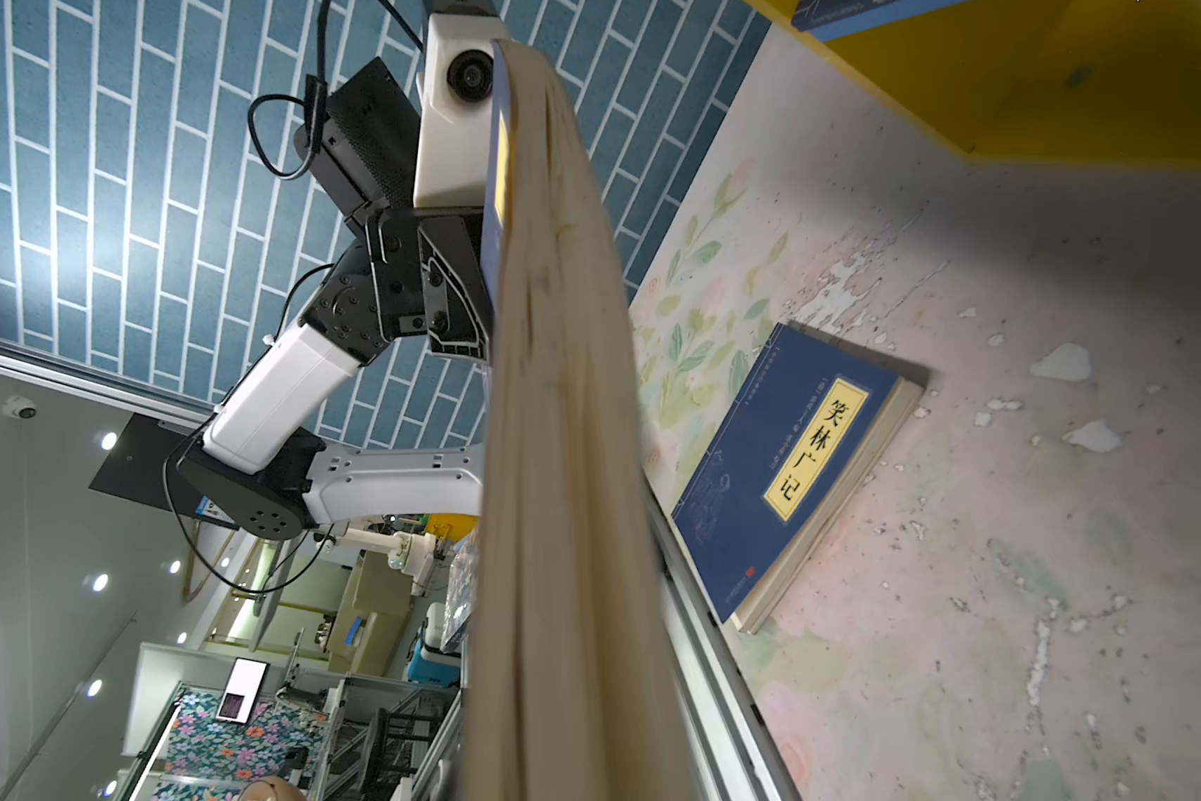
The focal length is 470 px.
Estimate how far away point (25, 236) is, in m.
0.612
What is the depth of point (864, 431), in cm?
28.0
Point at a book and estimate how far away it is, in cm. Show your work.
Pixel: (819, 407)
Edge pixels: (709, 601), (852, 355)
Apparent size = √((852 - 709)² + (601 - 355)²) = 285 px
Real size ≈ 18.8 cm
Distance from the camera = focal length × real size / apparent size = 470 × 18.8 / 285 = 31.0 cm
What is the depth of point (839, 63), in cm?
25.6
